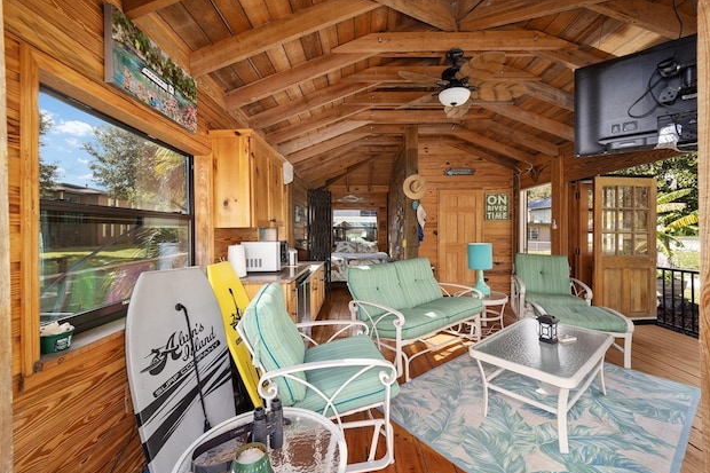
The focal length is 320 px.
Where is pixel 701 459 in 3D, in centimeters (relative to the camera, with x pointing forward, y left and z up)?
(178, -199, -128)

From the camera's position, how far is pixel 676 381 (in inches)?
103

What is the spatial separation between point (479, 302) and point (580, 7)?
2.67 metres

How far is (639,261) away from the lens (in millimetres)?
4469

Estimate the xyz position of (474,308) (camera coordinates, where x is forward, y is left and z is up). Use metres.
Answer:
(3.26, -1.24, -0.75)

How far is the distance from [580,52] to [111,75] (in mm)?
3665

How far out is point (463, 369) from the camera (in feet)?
9.57

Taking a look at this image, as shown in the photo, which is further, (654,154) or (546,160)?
(546,160)

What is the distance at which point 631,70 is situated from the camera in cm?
203

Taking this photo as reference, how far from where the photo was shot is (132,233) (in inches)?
74.6

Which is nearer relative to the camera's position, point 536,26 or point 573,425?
point 573,425

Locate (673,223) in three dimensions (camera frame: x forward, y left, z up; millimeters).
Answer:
(6902, -7031, 276)

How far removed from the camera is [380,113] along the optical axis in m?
4.85

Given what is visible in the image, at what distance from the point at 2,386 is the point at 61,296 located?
1134 mm

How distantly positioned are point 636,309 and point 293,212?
5414 mm

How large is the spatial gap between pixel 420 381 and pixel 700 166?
8.16 feet

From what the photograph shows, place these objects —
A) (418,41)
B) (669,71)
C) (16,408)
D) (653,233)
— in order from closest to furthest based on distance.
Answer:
(16,408)
(669,71)
(418,41)
(653,233)

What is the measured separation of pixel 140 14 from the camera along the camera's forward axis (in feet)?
5.36

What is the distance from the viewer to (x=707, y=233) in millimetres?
621

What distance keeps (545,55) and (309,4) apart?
7.40 feet

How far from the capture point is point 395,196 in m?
6.79

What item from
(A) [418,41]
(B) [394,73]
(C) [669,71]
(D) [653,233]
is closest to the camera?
(C) [669,71]

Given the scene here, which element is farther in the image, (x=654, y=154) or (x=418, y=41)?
(x=654, y=154)
